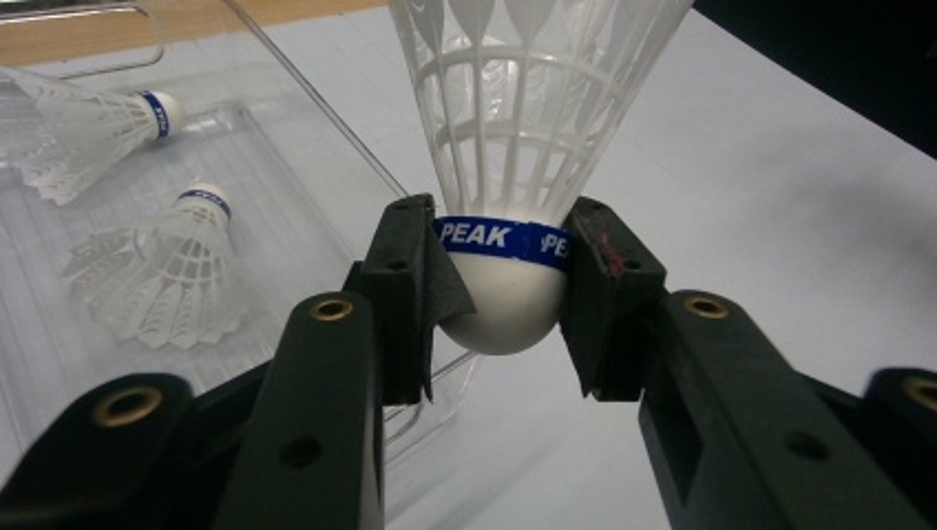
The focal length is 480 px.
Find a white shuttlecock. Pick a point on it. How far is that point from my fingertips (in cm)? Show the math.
Where the fingertips would meet: at (490, 244), depth ≈ 10.8 cm
White shuttlecock: at (74, 126), depth ≈ 22.2 cm
Forward = object depth - fingertip depth = 22.2 - 10.8 = 11.4 cm
Right of the fingertips ≈ -19.0 cm
Down from the fingertips ≈ -6.0 cm
Distance = √(forward² + right² + down²) = √(11.4² + (-19.0)² + (-6.0)²) = 23.0 cm
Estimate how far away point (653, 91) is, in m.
0.44
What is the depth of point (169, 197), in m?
0.26
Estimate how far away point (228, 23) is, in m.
0.26
